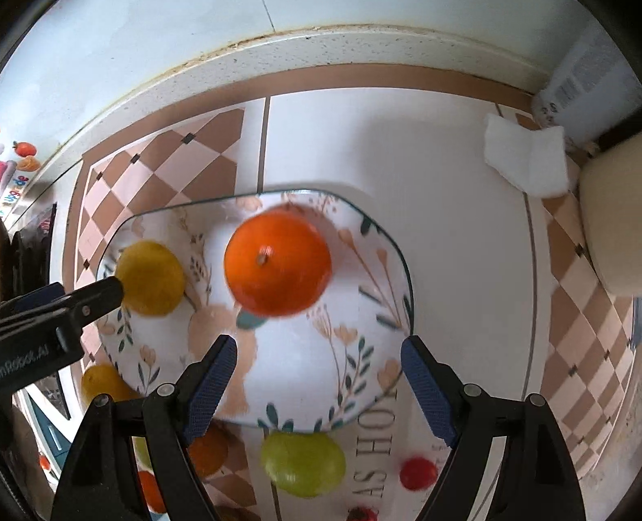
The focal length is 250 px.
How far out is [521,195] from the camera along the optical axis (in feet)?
0.51

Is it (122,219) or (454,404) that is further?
(122,219)

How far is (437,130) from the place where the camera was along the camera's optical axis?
0.17m

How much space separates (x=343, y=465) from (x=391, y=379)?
0.237 ft

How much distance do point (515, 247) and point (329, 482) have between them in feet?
0.71

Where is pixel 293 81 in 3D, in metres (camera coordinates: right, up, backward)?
(-0.025, 0.170, -0.192)

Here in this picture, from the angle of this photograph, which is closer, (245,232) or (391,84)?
(245,232)

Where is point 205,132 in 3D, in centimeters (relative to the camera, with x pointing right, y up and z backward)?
(-10.9, 12.3, -19.8)

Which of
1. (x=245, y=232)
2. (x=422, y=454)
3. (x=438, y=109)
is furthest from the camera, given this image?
(x=438, y=109)

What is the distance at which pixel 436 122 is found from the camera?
0.17m

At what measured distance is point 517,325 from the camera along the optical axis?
0.485ft

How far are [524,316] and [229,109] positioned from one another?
31.7 cm

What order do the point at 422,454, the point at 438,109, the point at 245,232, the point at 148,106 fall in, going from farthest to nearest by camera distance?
the point at 148,106 → the point at 438,109 → the point at 422,454 → the point at 245,232

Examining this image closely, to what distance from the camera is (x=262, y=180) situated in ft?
0.60

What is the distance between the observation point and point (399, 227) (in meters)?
0.17

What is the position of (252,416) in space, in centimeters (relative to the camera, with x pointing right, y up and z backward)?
(-4.7, -10.6, -14.2)

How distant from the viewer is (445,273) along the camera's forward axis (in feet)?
0.53

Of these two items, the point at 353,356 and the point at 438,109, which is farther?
the point at 438,109

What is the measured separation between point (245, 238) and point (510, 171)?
20.4cm

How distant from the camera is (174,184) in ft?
0.64

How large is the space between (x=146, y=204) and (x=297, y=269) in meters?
0.19

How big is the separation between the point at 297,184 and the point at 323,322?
0.10 m

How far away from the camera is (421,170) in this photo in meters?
0.17
